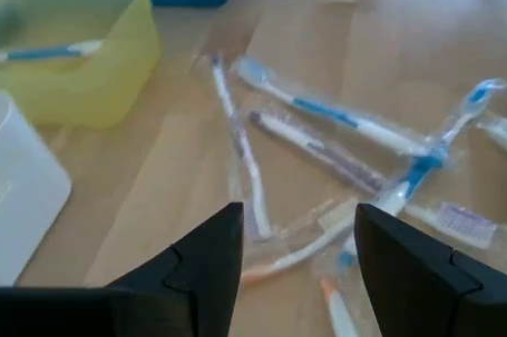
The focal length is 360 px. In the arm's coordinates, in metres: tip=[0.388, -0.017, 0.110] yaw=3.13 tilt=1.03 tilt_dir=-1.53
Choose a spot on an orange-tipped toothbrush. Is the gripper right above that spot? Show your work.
Orange-tipped toothbrush: at (290, 260)
Where the gripper would land: (304, 319)
Offset right in the image ≈ -0.006 m
Offset up in the image ≈ 0.032 m
Image right, in the arm's axes = (cos(yaw), sin(yaw)) = (cos(3.13), sin(3.13)) = (-1.000, 0.012)
Image up, in the arm's axes = (-sin(yaw), cos(yaw)) = (-0.012, -1.000)
Move = offset right × image right + offset up × image up = -0.006 × (-1.000, 0.012) + 0.032 × (-0.012, -1.000) = (0.006, -0.032) m
Goal = tip + move = (0.388, -0.017) + (0.006, -0.032) = (0.394, -0.049) m
Length of the move = √(0.006² + (-0.032)²) = 0.033 m
Lined up (within 0.02 m)? 0.033 ≥ 0.02, so no
